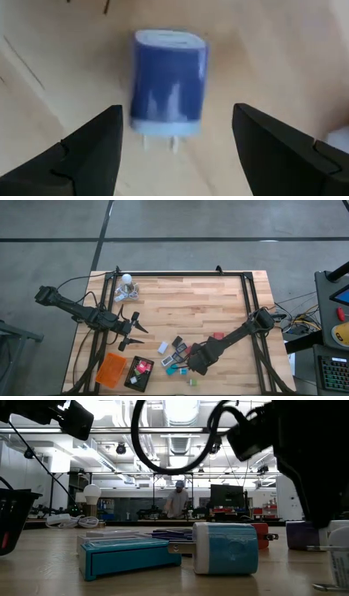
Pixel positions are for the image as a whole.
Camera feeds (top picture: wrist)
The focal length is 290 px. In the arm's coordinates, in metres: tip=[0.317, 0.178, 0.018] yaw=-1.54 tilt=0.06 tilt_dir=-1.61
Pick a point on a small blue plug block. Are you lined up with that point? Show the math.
Small blue plug block: pixel (169, 80)
Spot straight below the gripper: (185, 120)
Offset right in the picture ≈ -0.006 m
Offset up in the picture ≈ 0.017 m
Picture right, in the arm's axes = (cos(yaw), sin(yaw)) = (cos(-1.54), sin(-1.54)) = (0.031, -1.000)
Picture up, in the arm's axes = (-sin(yaw), cos(yaw)) = (1.000, 0.031)
Move = offset right × picture right + offset up × picture up = -0.006 × (0.031, -1.000) + 0.017 × (1.000, 0.031) = (0.017, 0.007) m
Target = tip + move = (0.317, 0.178) + (0.017, 0.007) = (0.334, 0.185) m
Distance to move = √(0.017² + 0.007²) = 0.018 m
Lined up (within 0.02 m)? 0.018 < 0.02, so yes
